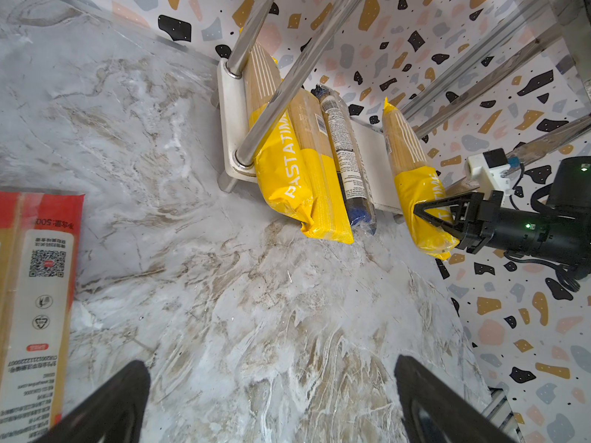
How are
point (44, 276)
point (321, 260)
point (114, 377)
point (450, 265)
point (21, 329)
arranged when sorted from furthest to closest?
point (450, 265) > point (321, 260) > point (44, 276) > point (21, 329) > point (114, 377)

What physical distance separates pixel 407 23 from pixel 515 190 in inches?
17.11

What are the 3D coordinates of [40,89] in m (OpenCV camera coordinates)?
(-0.298, -0.144, 0.270)

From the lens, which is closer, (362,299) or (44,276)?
(44,276)

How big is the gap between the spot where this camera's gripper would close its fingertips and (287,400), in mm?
259

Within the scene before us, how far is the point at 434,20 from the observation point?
0.590 meters

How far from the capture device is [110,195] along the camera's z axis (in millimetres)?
271

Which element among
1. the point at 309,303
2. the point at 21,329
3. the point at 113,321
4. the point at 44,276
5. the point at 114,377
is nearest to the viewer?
the point at 114,377

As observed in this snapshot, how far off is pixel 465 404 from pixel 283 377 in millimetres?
282

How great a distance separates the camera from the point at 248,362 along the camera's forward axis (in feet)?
0.951

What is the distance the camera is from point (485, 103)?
69.3 cm

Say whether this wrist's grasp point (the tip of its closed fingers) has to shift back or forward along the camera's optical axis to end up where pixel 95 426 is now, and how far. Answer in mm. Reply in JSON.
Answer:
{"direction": "back", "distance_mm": 32}

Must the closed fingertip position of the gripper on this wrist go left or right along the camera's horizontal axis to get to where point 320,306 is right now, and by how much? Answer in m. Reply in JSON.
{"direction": "right", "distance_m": 0.046}

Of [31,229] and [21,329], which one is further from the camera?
[31,229]

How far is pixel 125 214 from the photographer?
273 mm

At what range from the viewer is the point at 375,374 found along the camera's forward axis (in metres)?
0.404

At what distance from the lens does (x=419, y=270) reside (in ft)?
2.027

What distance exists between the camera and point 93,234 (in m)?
0.245

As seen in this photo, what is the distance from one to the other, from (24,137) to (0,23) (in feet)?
0.489

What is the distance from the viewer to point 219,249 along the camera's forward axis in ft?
1.070

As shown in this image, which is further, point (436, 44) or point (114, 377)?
point (436, 44)

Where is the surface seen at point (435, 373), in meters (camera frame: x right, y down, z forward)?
(0.270, 0.277, 0.499)

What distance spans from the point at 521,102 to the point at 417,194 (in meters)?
0.437

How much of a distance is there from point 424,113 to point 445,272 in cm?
44.0

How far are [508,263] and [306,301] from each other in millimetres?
552

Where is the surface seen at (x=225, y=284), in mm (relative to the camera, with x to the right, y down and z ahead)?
(-92, 77, 312)

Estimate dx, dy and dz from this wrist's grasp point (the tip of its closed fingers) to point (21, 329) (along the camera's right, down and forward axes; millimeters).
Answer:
(-200, 21, 77)
